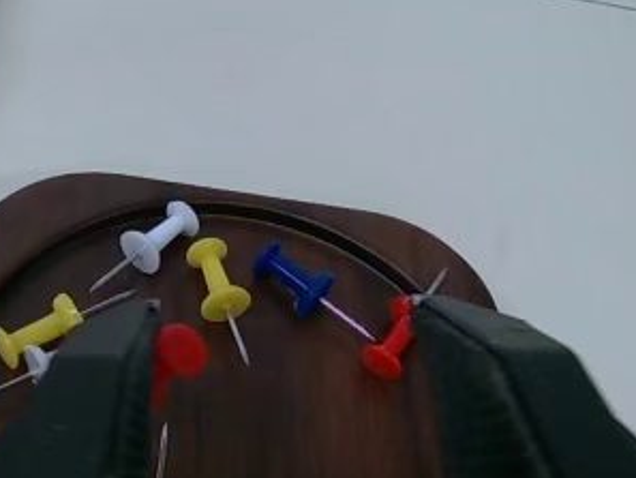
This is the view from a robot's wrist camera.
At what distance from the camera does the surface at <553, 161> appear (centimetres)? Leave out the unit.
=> 20.1
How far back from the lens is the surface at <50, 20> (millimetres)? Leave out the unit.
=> 187
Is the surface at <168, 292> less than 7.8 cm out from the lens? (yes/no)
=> No.
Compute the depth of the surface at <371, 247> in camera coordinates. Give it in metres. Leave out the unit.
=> 0.162
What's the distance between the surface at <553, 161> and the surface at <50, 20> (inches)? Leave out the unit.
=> 4.7
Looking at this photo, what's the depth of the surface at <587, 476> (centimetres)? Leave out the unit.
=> 6.7
